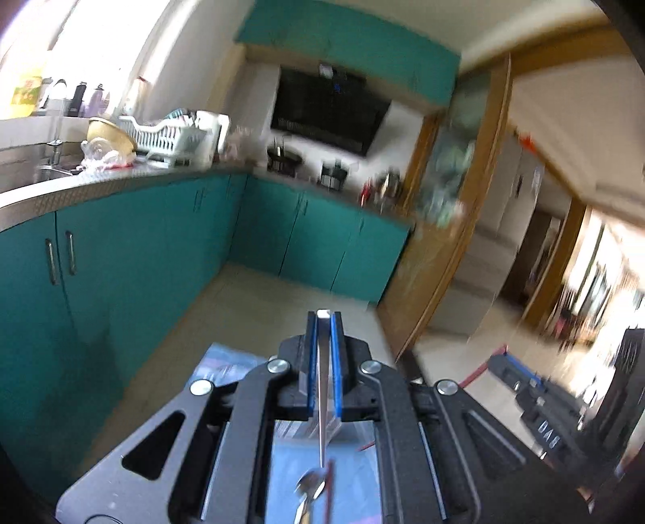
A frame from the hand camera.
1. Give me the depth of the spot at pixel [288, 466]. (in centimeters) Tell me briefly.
Around 31 cm.
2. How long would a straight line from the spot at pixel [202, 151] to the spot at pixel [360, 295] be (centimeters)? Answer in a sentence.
The distance is about 160 cm.
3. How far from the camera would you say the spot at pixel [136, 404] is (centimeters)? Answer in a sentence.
I'd estimate 61 cm.
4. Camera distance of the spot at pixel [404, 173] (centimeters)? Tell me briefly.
222 cm from the camera.
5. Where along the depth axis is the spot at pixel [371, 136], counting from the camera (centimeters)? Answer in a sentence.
That's 192 cm.
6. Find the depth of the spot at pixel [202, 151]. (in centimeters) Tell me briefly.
Approximately 103 cm.
